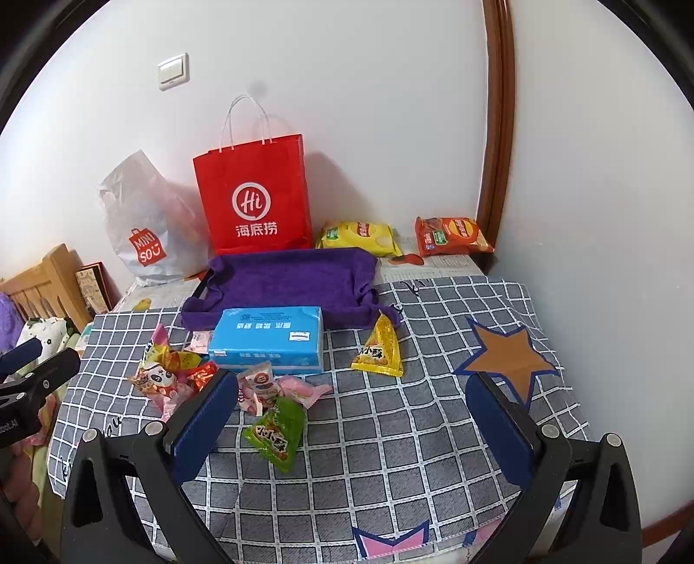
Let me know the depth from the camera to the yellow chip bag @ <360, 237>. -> About 23.4 inches.
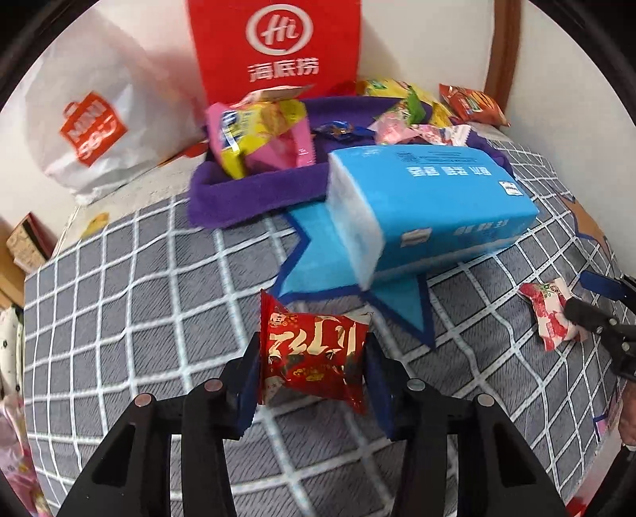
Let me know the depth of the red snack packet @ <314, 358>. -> About 3.7 inches.
